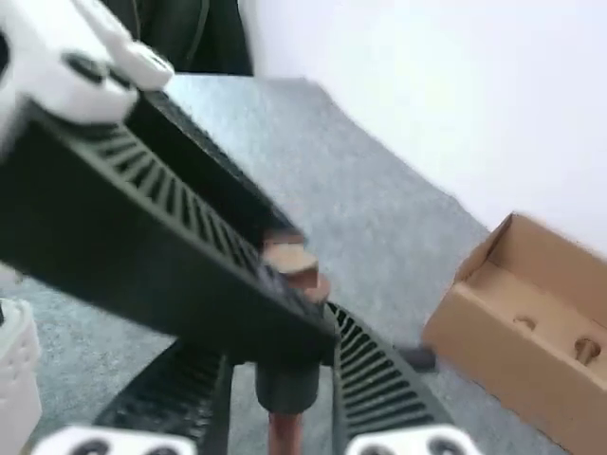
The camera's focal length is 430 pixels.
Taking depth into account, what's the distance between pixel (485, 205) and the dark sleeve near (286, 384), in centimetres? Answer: ~49.4 cm
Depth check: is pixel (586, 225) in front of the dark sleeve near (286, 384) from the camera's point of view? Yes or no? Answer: no
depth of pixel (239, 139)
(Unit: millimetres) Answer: ~541 mm
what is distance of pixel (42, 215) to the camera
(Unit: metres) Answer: ~0.062 m
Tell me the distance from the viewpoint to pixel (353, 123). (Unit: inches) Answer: ~27.0 in
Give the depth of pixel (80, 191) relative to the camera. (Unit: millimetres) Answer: ~62 mm
